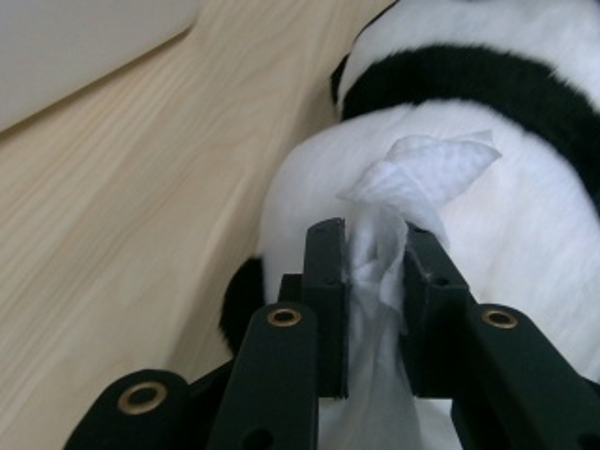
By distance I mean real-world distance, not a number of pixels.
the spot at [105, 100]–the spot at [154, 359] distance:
151 mm
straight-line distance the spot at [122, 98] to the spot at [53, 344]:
141 mm
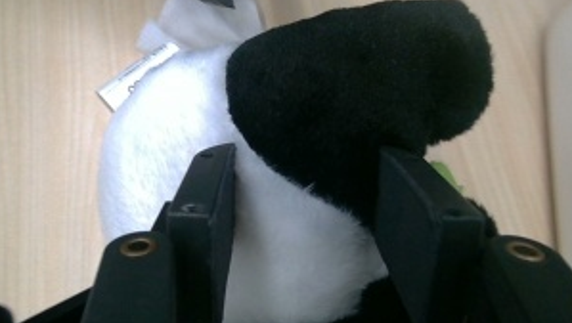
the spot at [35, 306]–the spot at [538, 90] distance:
333 mm
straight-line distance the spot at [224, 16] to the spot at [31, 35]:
130 mm
